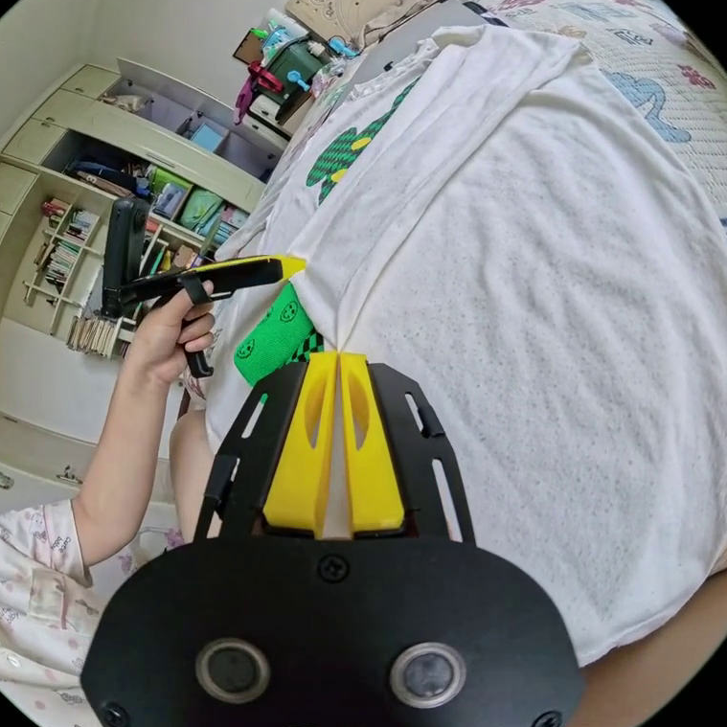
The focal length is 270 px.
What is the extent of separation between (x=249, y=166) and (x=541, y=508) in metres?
4.25

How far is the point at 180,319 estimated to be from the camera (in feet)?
0.89

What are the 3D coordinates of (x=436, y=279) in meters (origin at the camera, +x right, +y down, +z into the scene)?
(0.055, -0.062, 0.193)

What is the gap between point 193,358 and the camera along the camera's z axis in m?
0.31

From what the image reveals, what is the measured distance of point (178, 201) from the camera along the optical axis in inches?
86.57

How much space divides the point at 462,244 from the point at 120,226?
0.35 metres

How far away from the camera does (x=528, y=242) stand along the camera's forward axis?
148 mm

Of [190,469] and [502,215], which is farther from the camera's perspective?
[190,469]

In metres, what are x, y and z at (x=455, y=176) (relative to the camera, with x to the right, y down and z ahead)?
(0.088, -0.167, 0.205)

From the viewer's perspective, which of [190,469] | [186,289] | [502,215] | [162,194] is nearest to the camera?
[502,215]

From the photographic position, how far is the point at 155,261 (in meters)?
2.19

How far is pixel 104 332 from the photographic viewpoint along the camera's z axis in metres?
1.83

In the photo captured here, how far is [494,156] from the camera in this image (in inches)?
7.03

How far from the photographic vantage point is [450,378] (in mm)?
163

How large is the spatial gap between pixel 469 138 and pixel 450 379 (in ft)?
0.77

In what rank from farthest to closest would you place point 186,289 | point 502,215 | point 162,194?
point 162,194 > point 186,289 > point 502,215

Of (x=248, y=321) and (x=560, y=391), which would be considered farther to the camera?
(x=248, y=321)

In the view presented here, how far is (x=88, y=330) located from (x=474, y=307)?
10.215 feet

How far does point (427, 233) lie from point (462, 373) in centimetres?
12.7

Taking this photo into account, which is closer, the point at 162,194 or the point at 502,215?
the point at 502,215

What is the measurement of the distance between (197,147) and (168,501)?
3965 mm

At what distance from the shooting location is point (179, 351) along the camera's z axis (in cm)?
30.5

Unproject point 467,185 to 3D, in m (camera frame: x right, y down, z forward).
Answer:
(0.092, -0.149, 0.193)
